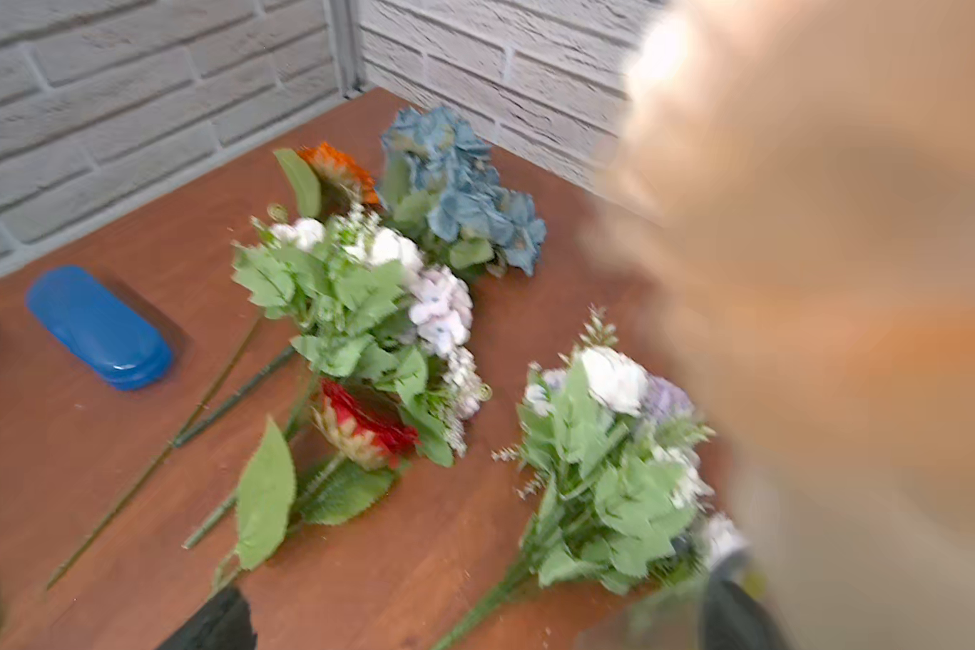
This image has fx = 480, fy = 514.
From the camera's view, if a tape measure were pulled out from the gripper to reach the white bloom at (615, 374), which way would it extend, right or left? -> Right.
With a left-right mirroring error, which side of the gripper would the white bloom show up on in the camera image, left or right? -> Left.
